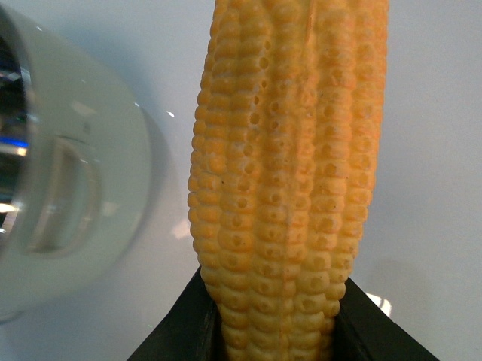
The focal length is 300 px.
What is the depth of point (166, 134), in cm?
32.6
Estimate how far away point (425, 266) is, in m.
0.24
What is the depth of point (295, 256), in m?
0.06
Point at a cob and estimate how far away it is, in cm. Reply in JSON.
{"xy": [290, 99], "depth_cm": 6.3}
